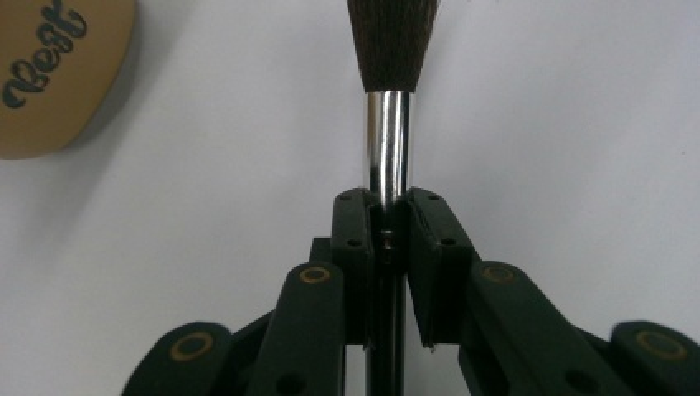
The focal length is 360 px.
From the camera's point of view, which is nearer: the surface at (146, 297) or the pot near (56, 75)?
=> pot near (56, 75)
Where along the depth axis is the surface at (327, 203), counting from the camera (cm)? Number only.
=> 13.1
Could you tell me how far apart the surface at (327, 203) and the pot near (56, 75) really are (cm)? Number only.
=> 9.1
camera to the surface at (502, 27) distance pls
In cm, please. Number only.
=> 12.8
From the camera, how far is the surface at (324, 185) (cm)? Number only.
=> 13.0
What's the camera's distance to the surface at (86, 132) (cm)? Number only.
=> 13.2
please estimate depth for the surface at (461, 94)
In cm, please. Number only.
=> 12.8
